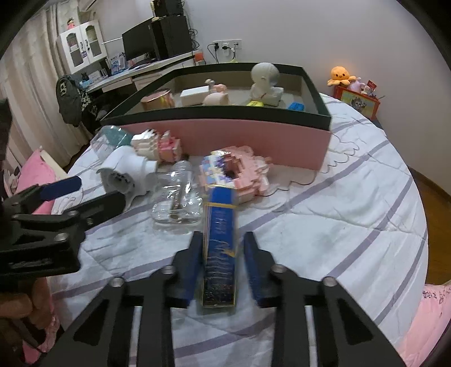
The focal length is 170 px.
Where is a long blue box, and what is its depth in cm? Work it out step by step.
Location: (220, 239)
Endpoints: (203, 247), (237, 247)
Size in pixels = 237 − 203 = 34 px
True size ≈ 2.1 cm
Depth = focal length × true size ÷ size in pixels = 170 × 2.1 ÷ 34 = 10.5 cm
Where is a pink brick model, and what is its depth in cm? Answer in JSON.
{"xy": [240, 172], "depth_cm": 14.0}
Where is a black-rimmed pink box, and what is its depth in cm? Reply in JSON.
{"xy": [318, 109], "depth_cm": 14.8}
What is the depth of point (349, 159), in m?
0.16
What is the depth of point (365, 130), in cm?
19.0
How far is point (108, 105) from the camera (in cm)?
137.8
